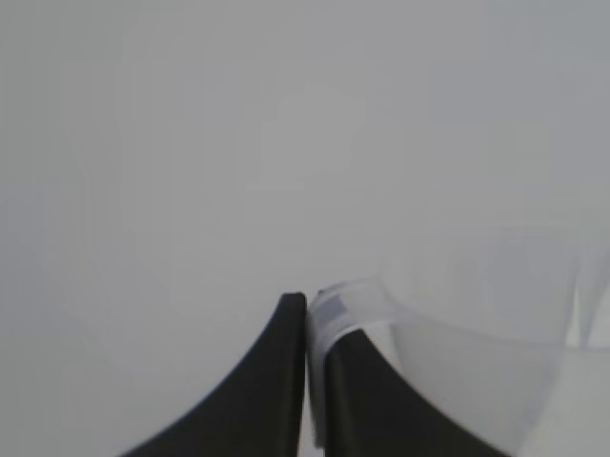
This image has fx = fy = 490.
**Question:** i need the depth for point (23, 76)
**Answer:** 34.5cm.

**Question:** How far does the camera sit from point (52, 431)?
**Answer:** 35.6cm.

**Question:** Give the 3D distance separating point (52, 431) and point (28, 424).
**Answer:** 1.8cm.

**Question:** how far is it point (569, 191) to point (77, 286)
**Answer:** 36.5cm.

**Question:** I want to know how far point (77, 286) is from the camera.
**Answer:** 35.3cm.

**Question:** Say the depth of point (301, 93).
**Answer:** 35.7cm.

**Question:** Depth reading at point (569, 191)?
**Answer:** 36.9cm.

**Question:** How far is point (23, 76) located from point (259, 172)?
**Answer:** 17.6cm.

